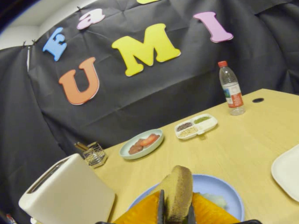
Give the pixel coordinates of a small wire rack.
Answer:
(94,155)

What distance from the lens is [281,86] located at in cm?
65.3

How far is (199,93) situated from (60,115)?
0.993 meters

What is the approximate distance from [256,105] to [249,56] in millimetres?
491

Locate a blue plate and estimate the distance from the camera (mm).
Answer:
(220, 187), 179 mm

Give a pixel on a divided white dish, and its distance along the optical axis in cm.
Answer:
(197,126), 51.8 cm

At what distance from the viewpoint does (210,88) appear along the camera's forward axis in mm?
799

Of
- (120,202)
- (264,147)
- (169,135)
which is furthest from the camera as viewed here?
(169,135)

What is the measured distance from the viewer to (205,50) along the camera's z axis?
0.753 metres

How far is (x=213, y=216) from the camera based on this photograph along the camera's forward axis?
68 mm

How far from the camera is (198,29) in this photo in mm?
736

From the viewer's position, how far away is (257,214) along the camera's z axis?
0.095 m

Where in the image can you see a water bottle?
[231, 88]

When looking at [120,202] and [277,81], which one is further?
[277,81]

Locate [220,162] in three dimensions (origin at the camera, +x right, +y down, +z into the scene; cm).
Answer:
(15.5, 12.7, 26.8)

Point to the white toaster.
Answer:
(68, 196)

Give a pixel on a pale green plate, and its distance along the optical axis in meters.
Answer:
(141,143), 0.580 meters

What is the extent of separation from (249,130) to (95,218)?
476 millimetres

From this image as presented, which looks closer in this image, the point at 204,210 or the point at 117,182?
the point at 204,210

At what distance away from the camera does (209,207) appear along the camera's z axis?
8.2 cm

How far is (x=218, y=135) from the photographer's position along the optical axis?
399 millimetres

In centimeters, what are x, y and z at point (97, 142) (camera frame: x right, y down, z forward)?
(-37.1, 22.5, 92.2)

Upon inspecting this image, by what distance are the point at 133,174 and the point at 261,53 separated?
3.577ft
